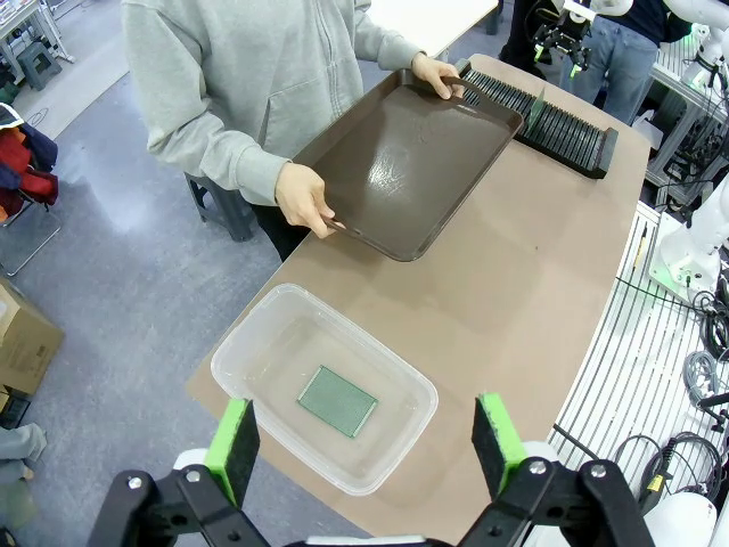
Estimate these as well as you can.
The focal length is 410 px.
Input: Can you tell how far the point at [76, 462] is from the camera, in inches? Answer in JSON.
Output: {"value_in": 54.9}
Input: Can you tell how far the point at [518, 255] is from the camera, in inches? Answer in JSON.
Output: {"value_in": 31.2}
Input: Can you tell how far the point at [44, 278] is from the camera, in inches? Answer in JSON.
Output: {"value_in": 71.5}
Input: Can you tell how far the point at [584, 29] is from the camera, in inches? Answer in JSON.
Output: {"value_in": 29.5}
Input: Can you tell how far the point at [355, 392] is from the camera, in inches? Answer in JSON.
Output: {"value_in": 27.0}
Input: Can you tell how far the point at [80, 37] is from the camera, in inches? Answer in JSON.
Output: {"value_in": 121.7}
